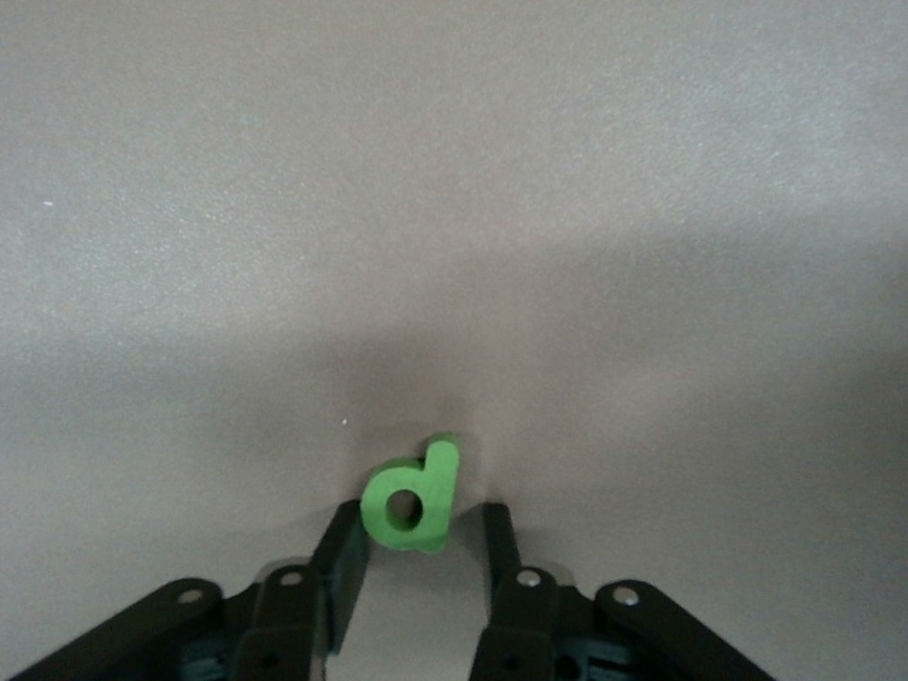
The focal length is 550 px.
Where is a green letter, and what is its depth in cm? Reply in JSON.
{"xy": [430, 481], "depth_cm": 14.5}
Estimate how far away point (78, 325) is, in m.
0.148
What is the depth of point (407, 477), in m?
0.145
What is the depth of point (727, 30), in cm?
13.3
